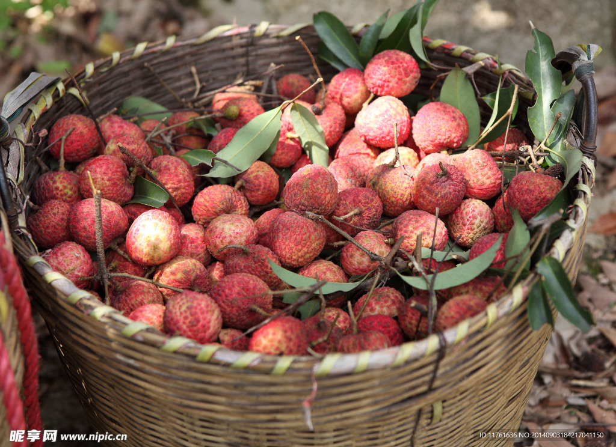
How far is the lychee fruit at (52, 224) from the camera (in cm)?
59.7
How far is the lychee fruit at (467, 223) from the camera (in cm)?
60.7
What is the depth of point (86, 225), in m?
0.59
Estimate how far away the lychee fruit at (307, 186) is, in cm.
60.3
